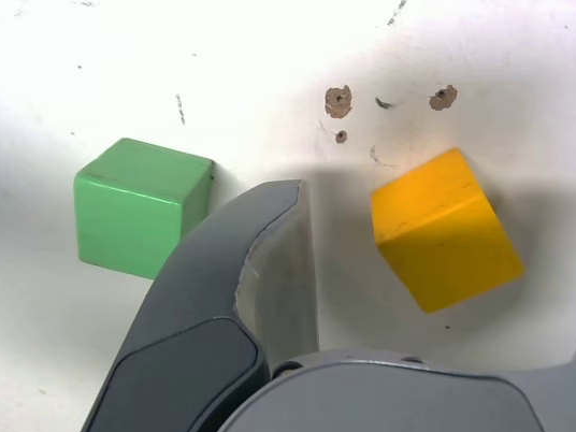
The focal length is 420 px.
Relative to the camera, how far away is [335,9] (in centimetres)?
14.7

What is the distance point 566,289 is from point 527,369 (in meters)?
0.057

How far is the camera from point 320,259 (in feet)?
0.668

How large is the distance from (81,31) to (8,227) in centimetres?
11.3

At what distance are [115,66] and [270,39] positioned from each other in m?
0.063

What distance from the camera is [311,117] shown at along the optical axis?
16.8 cm

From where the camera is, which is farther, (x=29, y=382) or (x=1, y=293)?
(x=29, y=382)

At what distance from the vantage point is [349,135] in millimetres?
170

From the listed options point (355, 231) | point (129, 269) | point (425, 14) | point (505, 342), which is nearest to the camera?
point (425, 14)

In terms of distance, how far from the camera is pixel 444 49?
14.9 cm

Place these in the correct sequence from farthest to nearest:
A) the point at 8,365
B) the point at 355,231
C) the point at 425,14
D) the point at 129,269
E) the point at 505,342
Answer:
1. the point at 8,365
2. the point at 505,342
3. the point at 355,231
4. the point at 129,269
5. the point at 425,14

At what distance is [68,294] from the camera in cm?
23.7

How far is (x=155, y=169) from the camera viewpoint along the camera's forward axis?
0.551ft

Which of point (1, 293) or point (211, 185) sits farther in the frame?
point (1, 293)

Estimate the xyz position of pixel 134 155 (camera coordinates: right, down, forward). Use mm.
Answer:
(-62, -25, 173)

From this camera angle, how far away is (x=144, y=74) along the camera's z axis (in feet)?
0.551

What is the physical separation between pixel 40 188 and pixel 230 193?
0.304ft

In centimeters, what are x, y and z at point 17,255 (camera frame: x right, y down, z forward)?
(-14.4, 2.1, 22.6)

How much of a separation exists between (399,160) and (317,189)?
0.037 m

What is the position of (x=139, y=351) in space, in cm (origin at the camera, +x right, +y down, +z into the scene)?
(-2.6, 2.4, 7.3)

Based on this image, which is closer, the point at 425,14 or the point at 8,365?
the point at 425,14

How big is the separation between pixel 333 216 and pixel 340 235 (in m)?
0.011

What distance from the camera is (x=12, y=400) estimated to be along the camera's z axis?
29.9 cm
